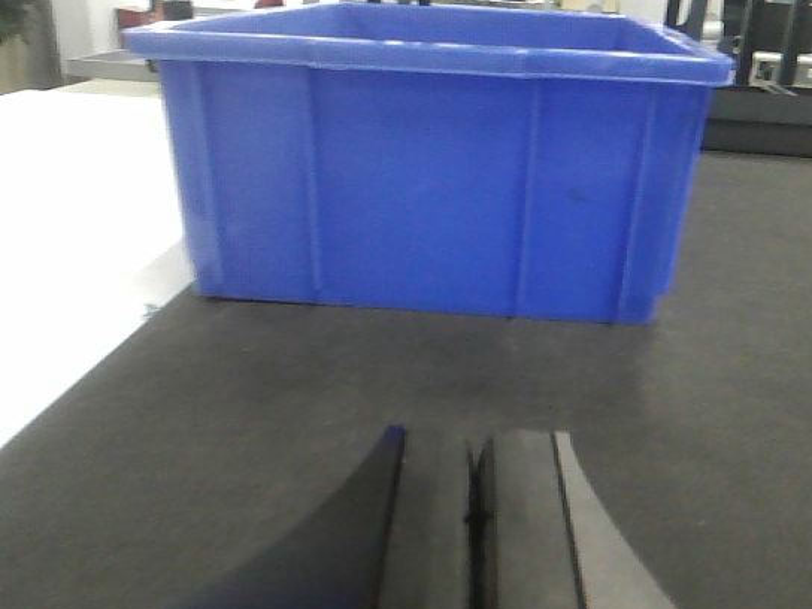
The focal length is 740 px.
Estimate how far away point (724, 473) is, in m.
0.352
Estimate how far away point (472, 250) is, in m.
0.488
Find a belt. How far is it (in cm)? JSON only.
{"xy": [778, 414], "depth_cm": 40.3}
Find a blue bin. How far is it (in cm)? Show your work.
Pixel: (433, 163)
Edges: (170, 141), (693, 174)
Span in the image = √((693 − 170)² + (174 − 141)²) = 524 px
True span ≈ 32.4 cm
Depth = focal length × true span ÷ span in the image = 740 × 32.4 ÷ 524 = 45.8 cm
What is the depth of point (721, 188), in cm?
83.3
